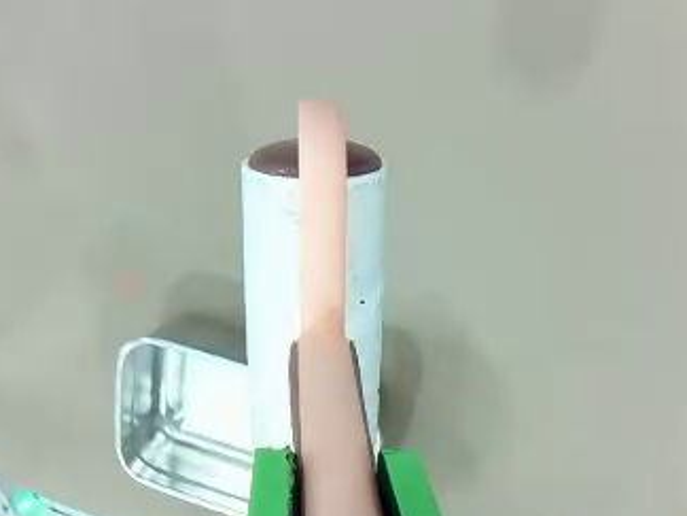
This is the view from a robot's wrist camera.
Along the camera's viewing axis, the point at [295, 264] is 201 millimeters out.
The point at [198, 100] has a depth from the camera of 479 millimeters.
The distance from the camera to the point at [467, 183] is 456 millimeters.
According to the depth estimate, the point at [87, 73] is 489 millimeters from the camera.
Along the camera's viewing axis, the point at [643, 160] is 424 millimeters out.
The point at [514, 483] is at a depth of 525 millimeters.
